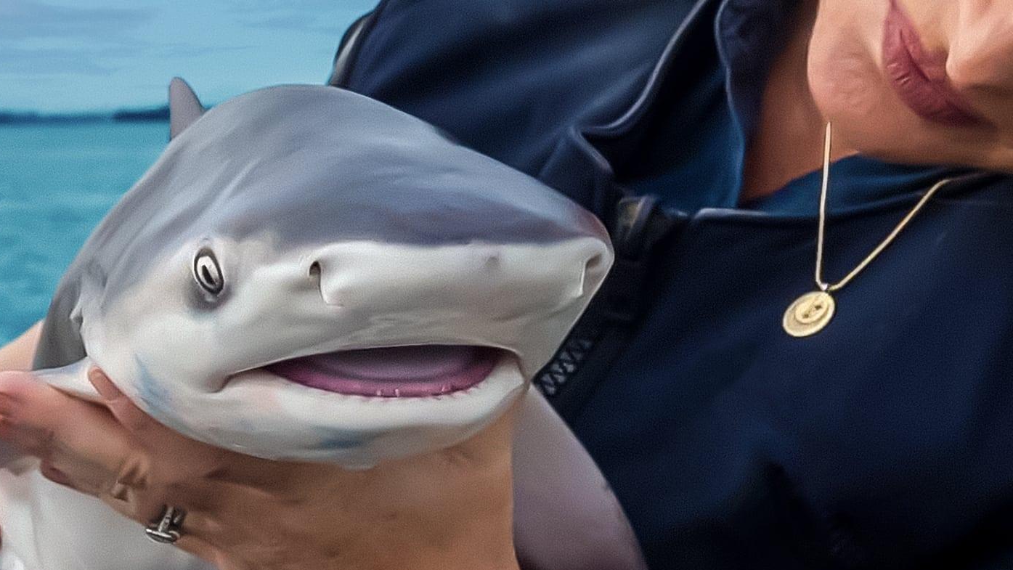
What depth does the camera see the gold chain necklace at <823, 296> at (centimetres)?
78.5
